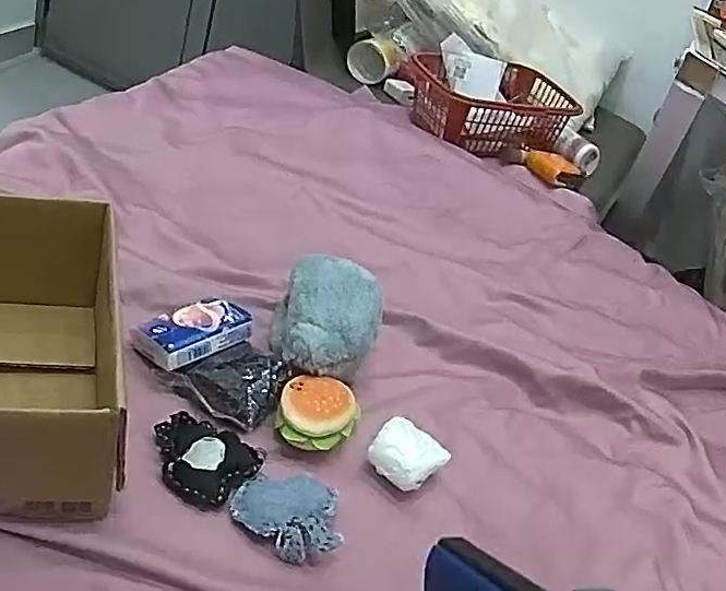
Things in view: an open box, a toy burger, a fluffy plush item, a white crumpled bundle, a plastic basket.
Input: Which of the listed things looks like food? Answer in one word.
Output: Burger
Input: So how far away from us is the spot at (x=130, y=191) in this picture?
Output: Roughly 0.664 metres from the viewpoint.
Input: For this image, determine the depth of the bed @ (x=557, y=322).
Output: The bed @ (x=557, y=322) sits about 0.686 metres away.
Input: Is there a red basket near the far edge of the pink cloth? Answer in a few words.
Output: Yes, there is.
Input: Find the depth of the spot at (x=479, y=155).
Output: The spot at (x=479, y=155) sits about 0.942 metres away.
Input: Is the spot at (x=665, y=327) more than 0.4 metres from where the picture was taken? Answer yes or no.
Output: yes
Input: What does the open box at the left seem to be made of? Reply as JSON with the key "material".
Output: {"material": "cardboard"}
